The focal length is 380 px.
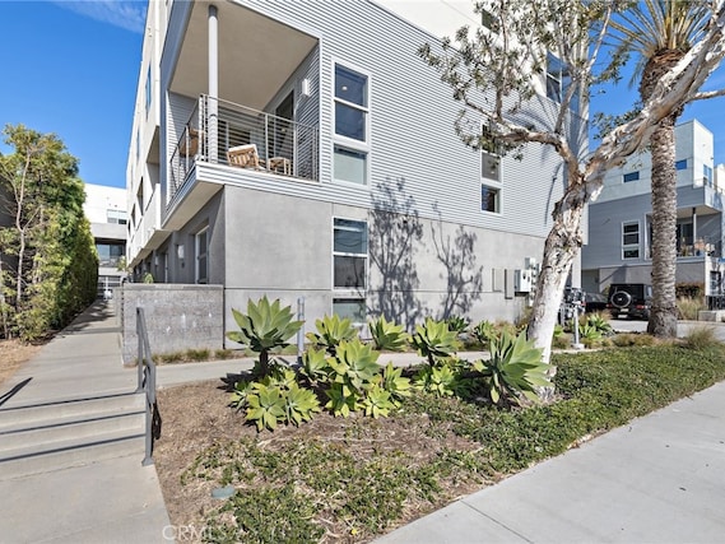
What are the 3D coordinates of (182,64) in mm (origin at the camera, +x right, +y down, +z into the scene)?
(-4633, -5343, 9470)

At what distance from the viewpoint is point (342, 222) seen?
30.5 feet

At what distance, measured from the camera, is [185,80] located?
10201 mm

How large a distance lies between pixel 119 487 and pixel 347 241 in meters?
6.99

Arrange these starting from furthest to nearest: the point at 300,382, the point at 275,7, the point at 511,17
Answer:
1. the point at 275,7
2. the point at 511,17
3. the point at 300,382

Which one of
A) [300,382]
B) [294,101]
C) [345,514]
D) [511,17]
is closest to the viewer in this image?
[345,514]

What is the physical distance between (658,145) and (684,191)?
20.8 m

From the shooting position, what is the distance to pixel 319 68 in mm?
8924

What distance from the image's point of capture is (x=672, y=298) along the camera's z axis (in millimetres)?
10346

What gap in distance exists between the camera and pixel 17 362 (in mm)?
6277

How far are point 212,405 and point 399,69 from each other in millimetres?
9898

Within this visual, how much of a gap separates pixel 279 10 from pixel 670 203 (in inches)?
436

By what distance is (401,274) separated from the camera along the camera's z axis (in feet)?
34.1

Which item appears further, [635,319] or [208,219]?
[635,319]

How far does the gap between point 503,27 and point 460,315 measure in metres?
7.72

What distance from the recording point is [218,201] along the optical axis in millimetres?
7965

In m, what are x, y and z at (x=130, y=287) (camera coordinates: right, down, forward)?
(-4.26, 0.28, 6.71)

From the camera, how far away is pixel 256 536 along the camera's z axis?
8.05 feet

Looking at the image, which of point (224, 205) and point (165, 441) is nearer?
point (165, 441)

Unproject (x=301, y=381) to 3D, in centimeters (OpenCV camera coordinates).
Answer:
(-86, 152, 519)

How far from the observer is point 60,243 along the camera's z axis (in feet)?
29.0

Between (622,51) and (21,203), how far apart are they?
12998 mm

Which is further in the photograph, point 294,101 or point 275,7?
point 294,101
